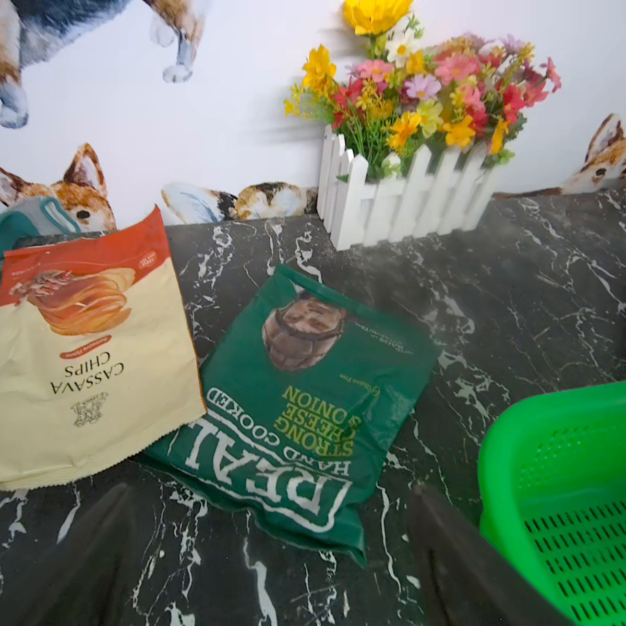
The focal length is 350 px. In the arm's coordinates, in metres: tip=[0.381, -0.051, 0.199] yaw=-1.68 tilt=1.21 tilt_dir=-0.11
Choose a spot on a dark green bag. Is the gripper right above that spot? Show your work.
Dark green bag: at (305, 401)
Spot straight below the gripper: (270, 591)
Error right in the picture ≈ 0.027 m
Error up in the picture ≈ 0.116 m
Picture right, in the arm's axes = (cos(yaw), sin(yaw)) = (cos(-1.68), sin(-1.68)) = (-0.109, -0.994)
Picture up, in the arm's axes = (-sin(yaw), cos(yaw)) = (0.994, -0.109)
Move = error right × picture right + error up × picture up = 0.027 × (-0.109, -0.994) + 0.116 × (0.994, -0.109) = (0.112, -0.039) m
New position = tip + move = (0.381, -0.051) + (0.112, -0.039) = (0.493, -0.090) m
Distance to move = √(0.112² + (-0.039)²) = 0.119 m
Lined up (within 0.02 m)? 0.119 ≥ 0.02, so no
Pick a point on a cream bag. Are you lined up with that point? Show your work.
Cream bag: at (88, 380)
Spot straight below the gripper: (270, 591)
Error right in the picture ≈ -0.172 m
Error up in the picture ≈ 0.145 m
Picture right, in the arm's axes = (cos(yaw), sin(yaw)) = (cos(-1.68), sin(-1.68)) = (-0.109, -0.994)
Picture up, in the arm's axes = (-sin(yaw), cos(yaw)) = (0.994, -0.109)
Move = error right × picture right + error up × picture up = -0.172 × (-0.109, -0.994) + 0.145 × (0.994, -0.109) = (0.163, 0.155) m
New position = tip + move = (0.381, -0.051) + (0.163, 0.155) = (0.544, 0.104) m
Distance to move = √(0.163² + 0.155²) = 0.225 m
Lined up (within 0.02 m)? 0.225 ≥ 0.02, so no
